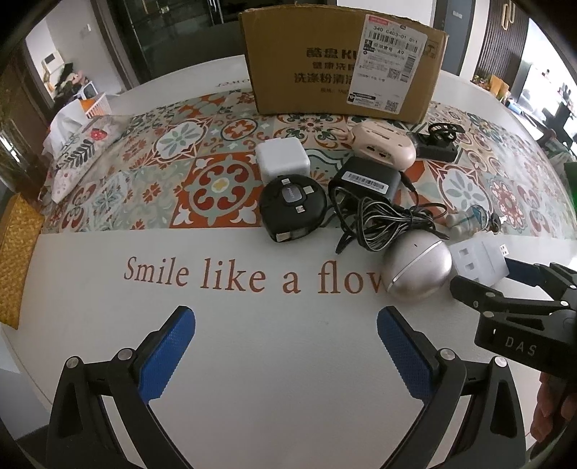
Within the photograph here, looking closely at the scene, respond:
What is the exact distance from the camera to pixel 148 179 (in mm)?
237

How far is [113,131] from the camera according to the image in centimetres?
29.0

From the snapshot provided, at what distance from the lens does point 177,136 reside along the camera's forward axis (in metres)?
0.270

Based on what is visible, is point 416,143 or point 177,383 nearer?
point 177,383

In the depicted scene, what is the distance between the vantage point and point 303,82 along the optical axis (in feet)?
0.687

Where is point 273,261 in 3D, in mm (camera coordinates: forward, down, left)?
(175, 13, 10)

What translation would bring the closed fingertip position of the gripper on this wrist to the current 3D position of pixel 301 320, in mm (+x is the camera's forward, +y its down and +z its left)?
(23, 19, -11)

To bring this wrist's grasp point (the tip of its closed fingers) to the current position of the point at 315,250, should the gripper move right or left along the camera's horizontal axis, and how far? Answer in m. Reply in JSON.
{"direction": "right", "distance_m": 0.024}

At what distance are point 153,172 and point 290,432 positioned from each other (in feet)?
1.030

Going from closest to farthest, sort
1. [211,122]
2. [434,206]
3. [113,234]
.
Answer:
[434,206] → [113,234] → [211,122]

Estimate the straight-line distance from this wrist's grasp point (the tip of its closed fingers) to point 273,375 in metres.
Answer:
0.059

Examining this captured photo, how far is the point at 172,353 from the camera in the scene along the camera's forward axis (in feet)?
0.270

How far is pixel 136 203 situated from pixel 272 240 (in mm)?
179

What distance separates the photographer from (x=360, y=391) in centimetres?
12.7

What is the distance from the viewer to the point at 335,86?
0.210 metres

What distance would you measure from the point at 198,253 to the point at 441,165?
0.286 m

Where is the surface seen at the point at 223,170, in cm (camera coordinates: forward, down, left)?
(22.5, -8.1, 6.8)

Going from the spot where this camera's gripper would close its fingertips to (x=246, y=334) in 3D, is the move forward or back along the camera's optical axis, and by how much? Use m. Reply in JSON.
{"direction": "forward", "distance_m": 0.021}

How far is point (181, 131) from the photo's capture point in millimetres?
275

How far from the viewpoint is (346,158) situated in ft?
0.718

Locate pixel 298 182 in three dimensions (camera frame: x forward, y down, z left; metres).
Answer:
(0.176, -0.052, -0.010)

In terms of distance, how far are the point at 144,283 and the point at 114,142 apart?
349 mm

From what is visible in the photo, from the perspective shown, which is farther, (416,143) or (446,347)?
(416,143)

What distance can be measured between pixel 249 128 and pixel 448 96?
445 mm

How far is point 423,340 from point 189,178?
0.828 feet

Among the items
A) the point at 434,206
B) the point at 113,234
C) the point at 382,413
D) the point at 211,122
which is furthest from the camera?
the point at 211,122

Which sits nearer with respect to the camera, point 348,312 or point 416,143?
point 348,312
